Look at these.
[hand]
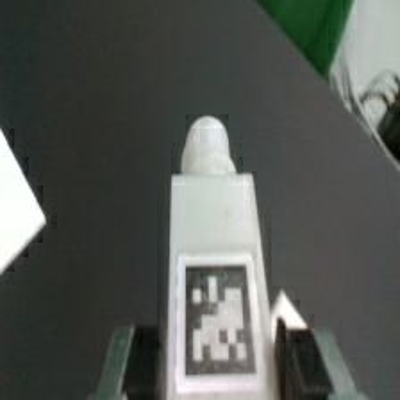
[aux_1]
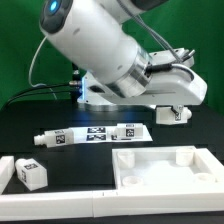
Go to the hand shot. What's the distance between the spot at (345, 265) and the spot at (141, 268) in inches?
6.1 inches
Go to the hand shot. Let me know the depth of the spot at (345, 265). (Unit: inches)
8.7 inches
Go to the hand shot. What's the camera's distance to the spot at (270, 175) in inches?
9.3 inches
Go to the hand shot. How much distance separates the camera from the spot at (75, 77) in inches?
9.6 inches
